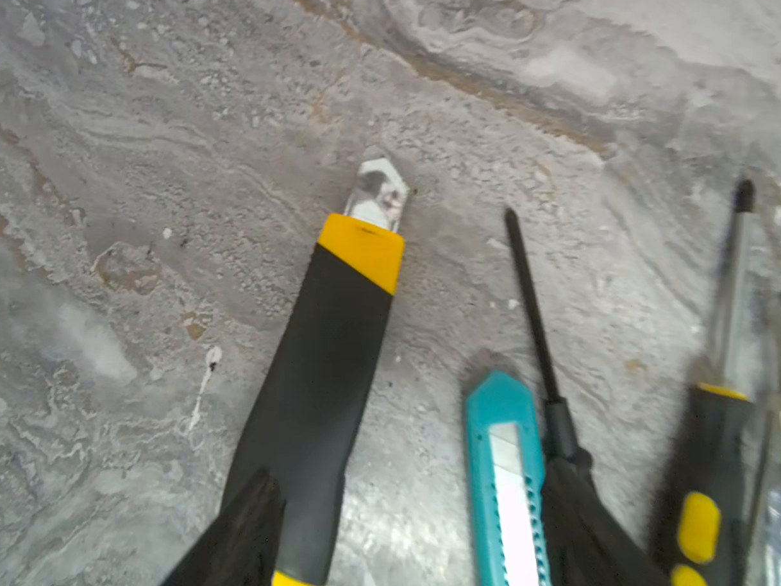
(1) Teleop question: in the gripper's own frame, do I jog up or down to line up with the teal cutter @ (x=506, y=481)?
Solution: Down.
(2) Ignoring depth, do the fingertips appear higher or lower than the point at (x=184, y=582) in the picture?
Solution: Higher.
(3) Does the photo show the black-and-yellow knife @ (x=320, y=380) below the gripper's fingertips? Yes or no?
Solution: No.
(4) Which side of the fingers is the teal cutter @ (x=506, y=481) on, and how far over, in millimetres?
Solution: Right: 35mm.
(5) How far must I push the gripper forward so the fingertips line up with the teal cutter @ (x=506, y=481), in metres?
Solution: 0.036m.
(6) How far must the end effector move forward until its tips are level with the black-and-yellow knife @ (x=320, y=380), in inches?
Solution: 1.8in.
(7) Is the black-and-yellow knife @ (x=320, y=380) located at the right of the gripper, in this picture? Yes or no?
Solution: No.
